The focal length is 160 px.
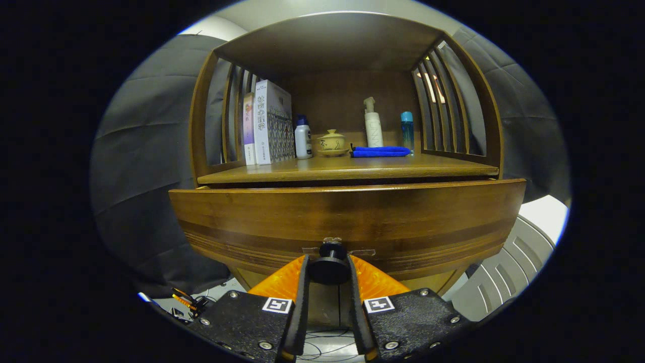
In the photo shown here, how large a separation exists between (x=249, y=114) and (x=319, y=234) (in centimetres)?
39.3

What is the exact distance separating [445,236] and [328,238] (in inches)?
5.09

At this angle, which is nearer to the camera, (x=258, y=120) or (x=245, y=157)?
(x=258, y=120)

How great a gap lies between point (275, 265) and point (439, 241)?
7.75 inches

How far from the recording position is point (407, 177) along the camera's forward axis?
0.628ft

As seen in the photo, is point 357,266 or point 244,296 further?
point 357,266

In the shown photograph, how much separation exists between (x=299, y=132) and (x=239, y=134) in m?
0.162

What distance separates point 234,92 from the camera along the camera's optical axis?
12.41 inches

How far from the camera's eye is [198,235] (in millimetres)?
203

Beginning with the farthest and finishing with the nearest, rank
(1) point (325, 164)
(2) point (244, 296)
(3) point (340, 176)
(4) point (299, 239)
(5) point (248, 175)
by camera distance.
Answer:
(1) point (325, 164) > (5) point (248, 175) > (3) point (340, 176) > (4) point (299, 239) > (2) point (244, 296)

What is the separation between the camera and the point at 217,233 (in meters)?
0.189

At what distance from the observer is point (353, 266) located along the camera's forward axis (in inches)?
4.62

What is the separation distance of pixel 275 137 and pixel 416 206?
0.358m

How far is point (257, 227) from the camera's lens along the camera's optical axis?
0.555 feet

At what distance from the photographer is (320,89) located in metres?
0.472

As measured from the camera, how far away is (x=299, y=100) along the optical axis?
1.614 feet

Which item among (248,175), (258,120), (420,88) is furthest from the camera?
(420,88)

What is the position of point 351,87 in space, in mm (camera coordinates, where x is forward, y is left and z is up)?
(456, -84, 387)

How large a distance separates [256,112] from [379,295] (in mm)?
424

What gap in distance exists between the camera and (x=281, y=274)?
0.353 feet

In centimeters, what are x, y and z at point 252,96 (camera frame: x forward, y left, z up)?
(34.4, 19.9, 28.1)

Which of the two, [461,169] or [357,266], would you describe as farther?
[461,169]

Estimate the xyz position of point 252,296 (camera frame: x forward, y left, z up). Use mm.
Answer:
(66, 42, -70)
